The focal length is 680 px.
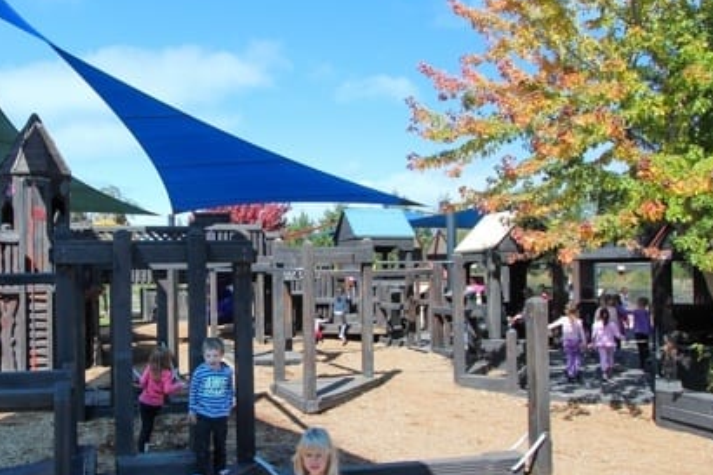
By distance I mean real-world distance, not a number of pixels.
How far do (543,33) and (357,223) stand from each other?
1623 cm

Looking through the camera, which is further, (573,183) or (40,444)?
(573,183)

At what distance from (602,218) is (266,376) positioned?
6117 millimetres

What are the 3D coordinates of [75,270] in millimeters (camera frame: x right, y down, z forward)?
(-2626, 310, 6023)

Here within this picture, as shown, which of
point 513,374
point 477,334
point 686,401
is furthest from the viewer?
point 477,334

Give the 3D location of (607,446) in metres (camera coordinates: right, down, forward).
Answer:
(2.62, 2.25, 7.75)

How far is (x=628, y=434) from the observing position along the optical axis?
27.4ft

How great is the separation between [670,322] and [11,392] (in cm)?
944

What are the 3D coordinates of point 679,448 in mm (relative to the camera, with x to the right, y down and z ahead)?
(3337, 2254, 7811)

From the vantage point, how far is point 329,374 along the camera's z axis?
1188 cm

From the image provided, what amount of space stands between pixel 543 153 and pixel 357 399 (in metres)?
4.16

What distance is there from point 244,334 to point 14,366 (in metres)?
6.65

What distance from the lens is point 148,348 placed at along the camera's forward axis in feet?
49.7

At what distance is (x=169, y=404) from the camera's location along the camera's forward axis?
26.4 ft

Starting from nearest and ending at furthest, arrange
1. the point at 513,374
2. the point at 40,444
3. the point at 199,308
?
the point at 199,308 < the point at 40,444 < the point at 513,374

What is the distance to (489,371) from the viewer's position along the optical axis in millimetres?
12784

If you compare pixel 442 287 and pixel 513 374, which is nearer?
pixel 513 374

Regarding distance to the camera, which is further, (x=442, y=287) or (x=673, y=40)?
(x=442, y=287)

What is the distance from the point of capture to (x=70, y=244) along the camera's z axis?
482cm

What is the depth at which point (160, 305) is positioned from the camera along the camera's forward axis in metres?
9.47

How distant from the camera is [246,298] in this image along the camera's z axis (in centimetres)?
523

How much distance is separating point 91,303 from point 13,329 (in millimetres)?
1604

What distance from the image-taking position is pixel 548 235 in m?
8.81
